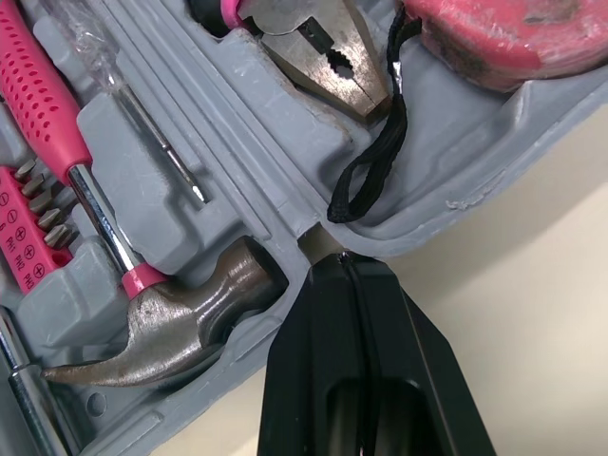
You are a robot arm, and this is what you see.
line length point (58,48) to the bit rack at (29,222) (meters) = 0.06
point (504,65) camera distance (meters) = 0.08
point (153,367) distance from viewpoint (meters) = 0.10
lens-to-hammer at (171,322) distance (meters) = 0.10
